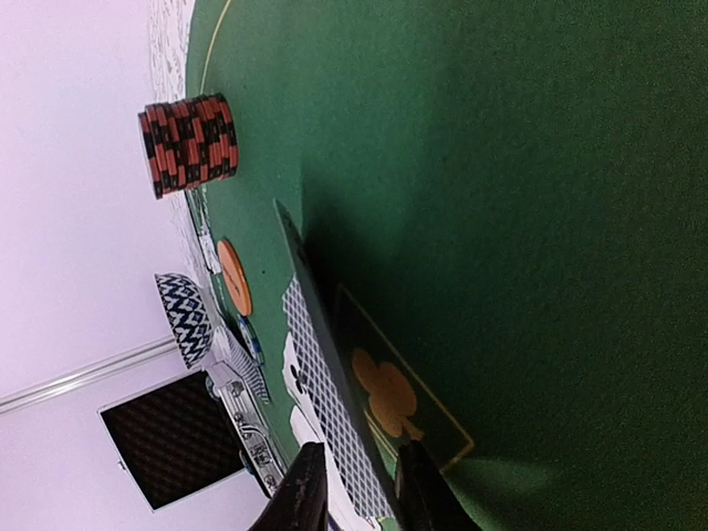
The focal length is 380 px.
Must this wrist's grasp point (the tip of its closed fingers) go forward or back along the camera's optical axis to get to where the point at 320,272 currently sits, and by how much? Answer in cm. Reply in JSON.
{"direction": "forward", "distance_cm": 1.9}

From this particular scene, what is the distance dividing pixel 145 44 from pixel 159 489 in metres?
0.676

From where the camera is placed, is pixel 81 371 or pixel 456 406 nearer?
pixel 456 406

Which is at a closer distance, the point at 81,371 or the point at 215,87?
the point at 215,87

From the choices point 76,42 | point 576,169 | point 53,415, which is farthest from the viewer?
point 53,415

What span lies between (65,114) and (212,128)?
40.8cm

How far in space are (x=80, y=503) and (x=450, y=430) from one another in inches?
34.71

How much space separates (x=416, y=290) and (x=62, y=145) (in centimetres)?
53.5

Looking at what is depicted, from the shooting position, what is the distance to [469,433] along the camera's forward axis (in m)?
0.073

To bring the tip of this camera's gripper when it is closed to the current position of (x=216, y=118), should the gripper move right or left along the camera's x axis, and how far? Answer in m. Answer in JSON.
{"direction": "left", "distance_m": 0.058}

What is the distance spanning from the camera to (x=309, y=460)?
0.253 ft

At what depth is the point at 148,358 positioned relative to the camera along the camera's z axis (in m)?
0.782

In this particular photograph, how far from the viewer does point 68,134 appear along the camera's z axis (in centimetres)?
37.8

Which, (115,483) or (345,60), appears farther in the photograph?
(115,483)

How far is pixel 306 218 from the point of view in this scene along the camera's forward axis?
0.354 ft

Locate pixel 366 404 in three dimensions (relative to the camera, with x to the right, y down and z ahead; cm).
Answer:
(0.3, 4.5, 11.6)

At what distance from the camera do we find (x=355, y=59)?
0.218ft

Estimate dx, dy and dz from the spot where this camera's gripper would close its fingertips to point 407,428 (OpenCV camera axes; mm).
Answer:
(13, -7, 3)

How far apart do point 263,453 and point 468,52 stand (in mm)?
469

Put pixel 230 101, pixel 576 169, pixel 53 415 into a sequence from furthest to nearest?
pixel 53 415, pixel 230 101, pixel 576 169

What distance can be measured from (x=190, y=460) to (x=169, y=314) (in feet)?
1.211

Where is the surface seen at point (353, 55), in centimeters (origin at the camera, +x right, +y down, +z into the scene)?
(-0.1, -4.1, 6.6)

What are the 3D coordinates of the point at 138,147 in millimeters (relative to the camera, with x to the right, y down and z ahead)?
(-312, -166, 462)

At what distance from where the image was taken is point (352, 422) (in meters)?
0.090

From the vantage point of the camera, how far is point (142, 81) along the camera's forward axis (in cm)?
39.5

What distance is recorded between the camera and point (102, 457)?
2.002ft

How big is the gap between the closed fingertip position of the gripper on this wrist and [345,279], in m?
0.049
